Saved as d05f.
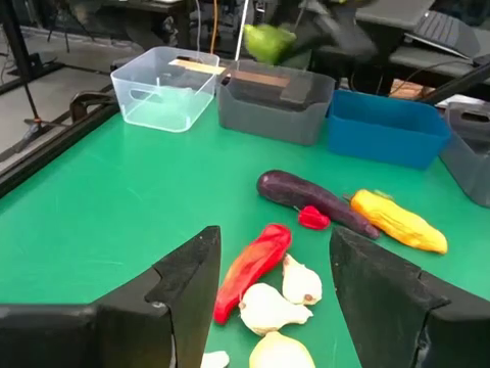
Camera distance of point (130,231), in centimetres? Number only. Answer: 38.4
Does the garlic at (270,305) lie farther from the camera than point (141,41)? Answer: no
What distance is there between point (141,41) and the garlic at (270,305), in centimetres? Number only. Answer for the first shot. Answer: 257.9
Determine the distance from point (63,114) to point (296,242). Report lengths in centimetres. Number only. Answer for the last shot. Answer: 234.8
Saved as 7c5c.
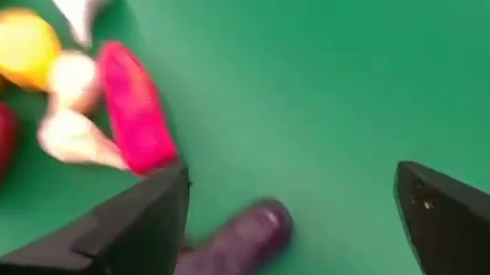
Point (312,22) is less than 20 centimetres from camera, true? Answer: no
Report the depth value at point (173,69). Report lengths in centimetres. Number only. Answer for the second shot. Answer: 33.1
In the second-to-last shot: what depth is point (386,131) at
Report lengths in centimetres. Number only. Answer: 51.2
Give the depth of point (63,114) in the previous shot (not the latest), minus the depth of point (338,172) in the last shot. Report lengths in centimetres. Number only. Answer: 198.8
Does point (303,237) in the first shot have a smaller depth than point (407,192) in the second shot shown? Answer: no
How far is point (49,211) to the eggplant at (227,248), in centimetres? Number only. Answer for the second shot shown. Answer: 15.4
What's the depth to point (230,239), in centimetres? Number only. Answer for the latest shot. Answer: 23.9
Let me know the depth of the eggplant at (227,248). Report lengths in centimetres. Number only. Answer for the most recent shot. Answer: 23.8
